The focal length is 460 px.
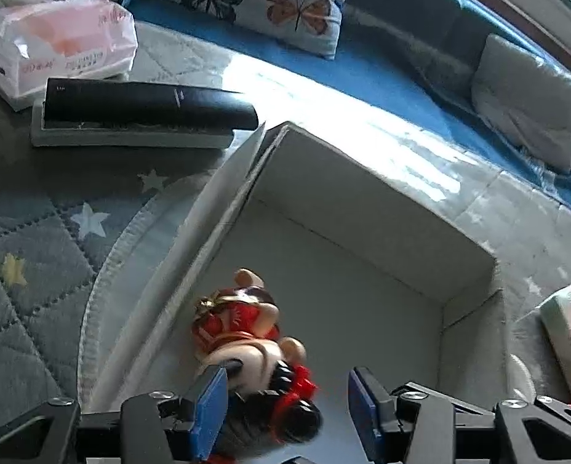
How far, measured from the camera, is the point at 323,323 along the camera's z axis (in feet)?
0.941

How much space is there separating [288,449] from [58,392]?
12.1cm

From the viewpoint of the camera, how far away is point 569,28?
7.305 feet

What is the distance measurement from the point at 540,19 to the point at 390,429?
114.17 inches

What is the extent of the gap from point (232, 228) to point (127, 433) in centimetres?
22.8

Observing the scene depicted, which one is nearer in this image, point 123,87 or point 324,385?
point 324,385

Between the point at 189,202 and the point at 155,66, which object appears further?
the point at 155,66

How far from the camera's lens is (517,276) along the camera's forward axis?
1.439 ft

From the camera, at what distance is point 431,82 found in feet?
5.600

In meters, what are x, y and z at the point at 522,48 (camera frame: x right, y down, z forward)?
(1.053, -0.843, 1.733)

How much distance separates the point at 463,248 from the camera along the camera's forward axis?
30.9cm

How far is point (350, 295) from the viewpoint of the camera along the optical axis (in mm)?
313

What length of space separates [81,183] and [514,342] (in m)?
0.376

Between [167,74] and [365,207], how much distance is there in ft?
0.749

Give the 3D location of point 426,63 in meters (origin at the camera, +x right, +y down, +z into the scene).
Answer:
(0.572, -0.699, 1.728)

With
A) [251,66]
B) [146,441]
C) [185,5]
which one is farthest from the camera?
[185,5]

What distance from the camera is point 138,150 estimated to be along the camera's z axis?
0.319 metres

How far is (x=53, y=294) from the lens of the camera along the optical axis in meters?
0.224

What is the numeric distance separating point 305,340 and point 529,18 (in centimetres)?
249.5

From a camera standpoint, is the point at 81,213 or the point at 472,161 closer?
the point at 81,213

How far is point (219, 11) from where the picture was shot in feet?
4.188

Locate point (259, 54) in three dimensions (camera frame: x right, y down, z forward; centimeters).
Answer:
(-7.3, -50.6, 123.2)

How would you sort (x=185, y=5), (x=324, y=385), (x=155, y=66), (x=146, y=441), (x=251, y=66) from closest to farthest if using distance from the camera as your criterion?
(x=146, y=441) < (x=324, y=385) < (x=155, y=66) < (x=251, y=66) < (x=185, y=5)
